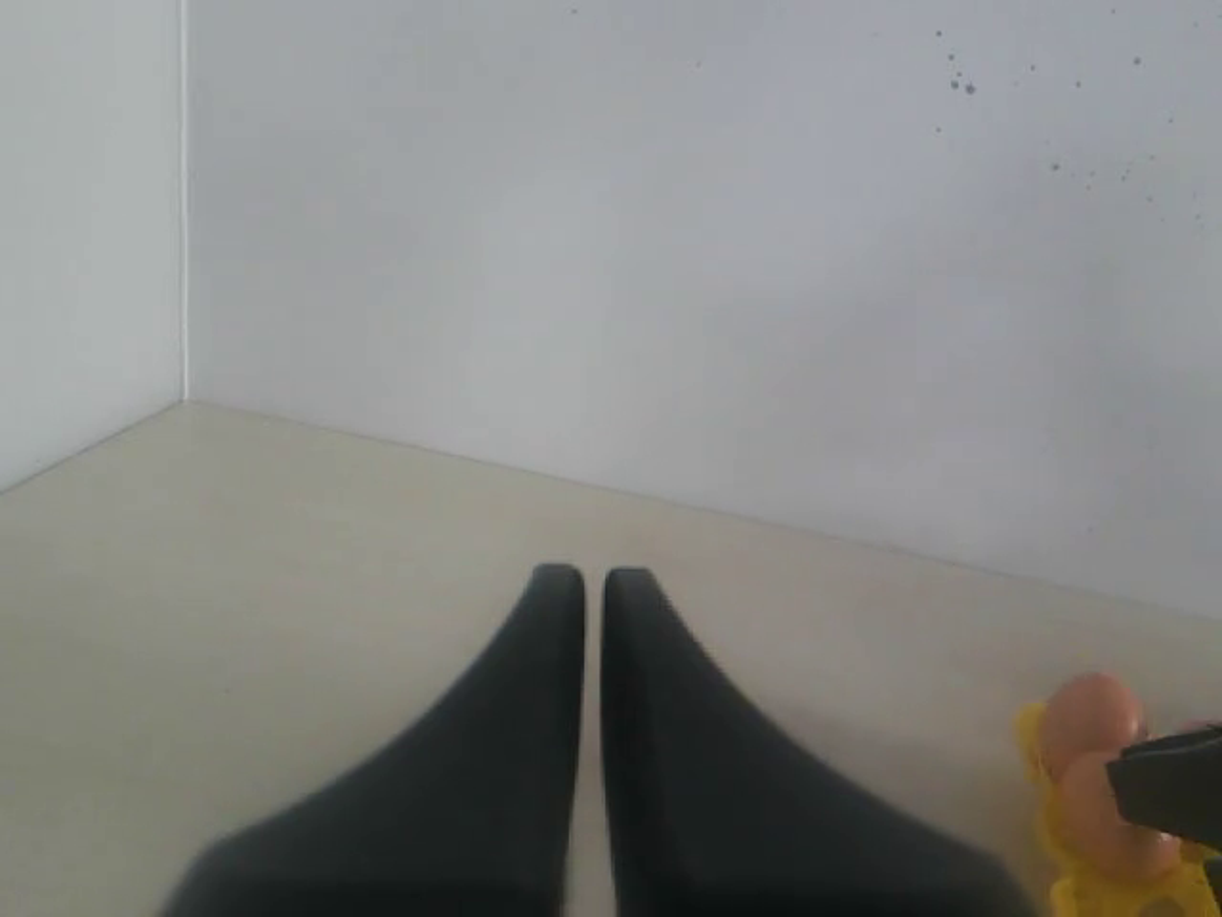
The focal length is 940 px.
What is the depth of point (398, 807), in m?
0.063
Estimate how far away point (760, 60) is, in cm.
59.5
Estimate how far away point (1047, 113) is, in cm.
57.0
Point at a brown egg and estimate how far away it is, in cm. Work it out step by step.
Pixel: (1093, 715)
Endpoints: (1038, 742), (1134, 695)
Size in the image = √((1134 − 1038)² + (742 − 695)²) = 107 px
Actual size ≈ 4.6 cm
Distance = focal length × actual size / size in the image = 940 × 4.6 / 107 = 40.4 cm
